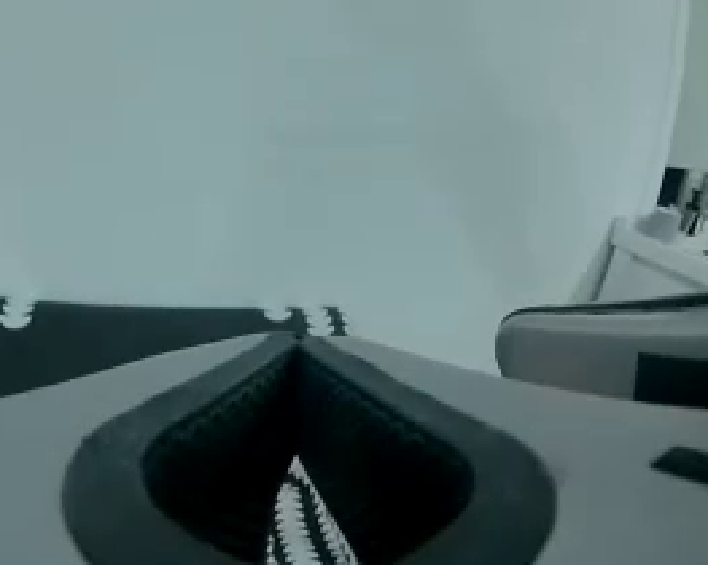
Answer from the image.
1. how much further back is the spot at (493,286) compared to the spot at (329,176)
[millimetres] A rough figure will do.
294 mm
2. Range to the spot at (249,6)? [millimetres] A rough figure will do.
449 mm
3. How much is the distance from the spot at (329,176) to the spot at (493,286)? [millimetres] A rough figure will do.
487 mm
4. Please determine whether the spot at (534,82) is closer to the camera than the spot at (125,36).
nope
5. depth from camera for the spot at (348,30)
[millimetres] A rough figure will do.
525 mm
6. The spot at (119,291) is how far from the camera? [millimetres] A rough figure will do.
570 mm
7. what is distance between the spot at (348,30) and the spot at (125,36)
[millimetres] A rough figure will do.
327 mm
